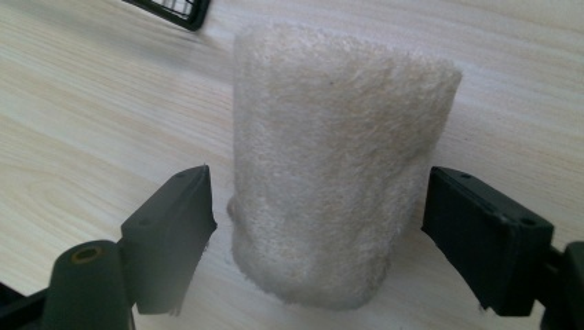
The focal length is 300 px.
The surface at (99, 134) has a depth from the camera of 16.1 centimeters.
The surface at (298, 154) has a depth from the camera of 7.8 centimeters.
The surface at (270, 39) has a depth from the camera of 6.9 centimeters.
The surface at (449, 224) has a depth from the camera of 8.5 centimeters.
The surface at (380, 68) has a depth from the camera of 6.7 centimeters.
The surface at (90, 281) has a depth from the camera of 5.4 centimeters.
